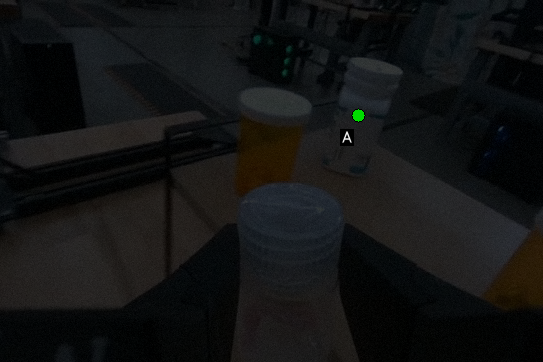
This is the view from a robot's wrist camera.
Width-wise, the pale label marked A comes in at 35 millimeters.
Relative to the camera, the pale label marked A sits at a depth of 251 millimeters.
